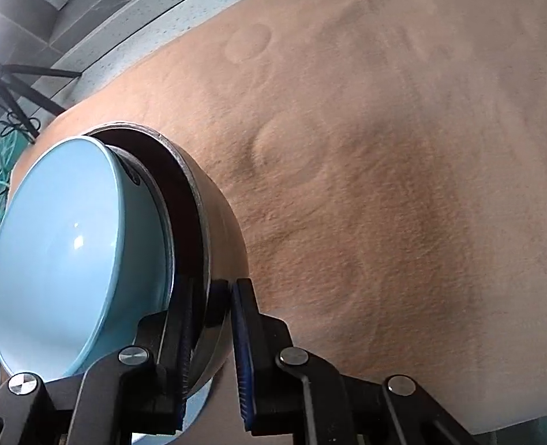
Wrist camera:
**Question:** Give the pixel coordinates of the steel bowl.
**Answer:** [217, 224]

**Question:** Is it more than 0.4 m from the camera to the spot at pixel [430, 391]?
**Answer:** no

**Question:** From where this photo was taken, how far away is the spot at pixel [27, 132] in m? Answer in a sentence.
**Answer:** In camera coordinates, the spot at pixel [27, 132] has a depth of 0.462 m.

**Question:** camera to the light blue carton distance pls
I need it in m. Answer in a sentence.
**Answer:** I don't see a light blue carton.

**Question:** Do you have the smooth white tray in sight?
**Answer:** no

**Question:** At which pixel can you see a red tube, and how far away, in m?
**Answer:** This photo doesn't show any red tube.

